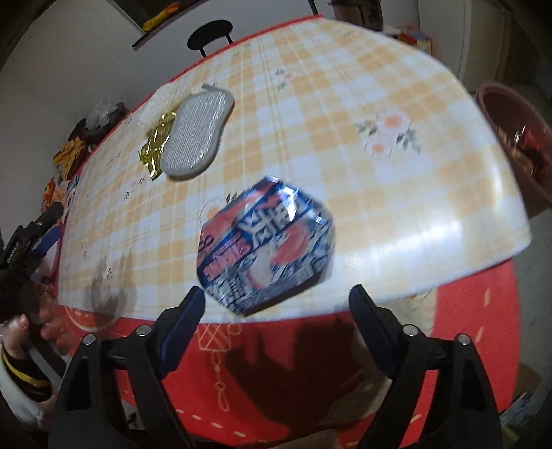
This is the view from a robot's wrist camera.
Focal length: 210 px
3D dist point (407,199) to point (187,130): 279 millimeters
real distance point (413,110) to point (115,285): 461 millimeters
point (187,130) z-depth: 256 millimeters
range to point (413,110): 155 millimeters
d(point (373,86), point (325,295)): 233 millimeters
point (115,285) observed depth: 263 millimeters
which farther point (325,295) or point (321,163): Point (321,163)
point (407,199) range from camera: 149 millimeters
